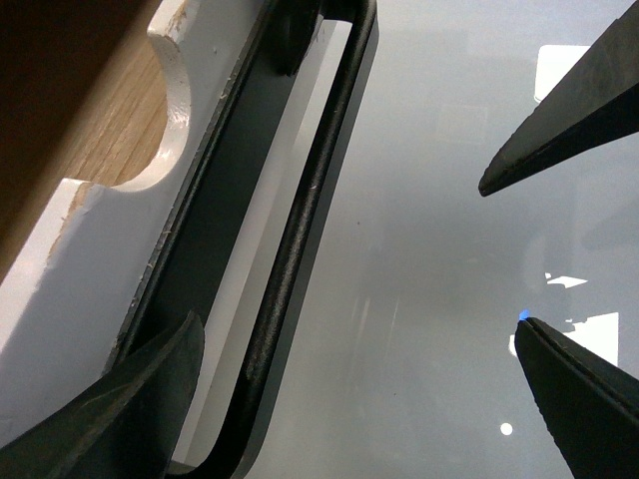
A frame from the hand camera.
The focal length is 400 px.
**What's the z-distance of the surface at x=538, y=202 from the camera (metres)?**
0.270 metres, roughly.

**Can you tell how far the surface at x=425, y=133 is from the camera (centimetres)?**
Maybe 31.5 centimetres.

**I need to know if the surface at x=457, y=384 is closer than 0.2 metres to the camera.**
No.

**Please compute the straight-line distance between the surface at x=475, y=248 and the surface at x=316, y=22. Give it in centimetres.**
About 18.4 centimetres apart.

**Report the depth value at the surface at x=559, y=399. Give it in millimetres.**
The depth is 84 millimetres.

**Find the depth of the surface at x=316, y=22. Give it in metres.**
Maybe 0.141 metres.

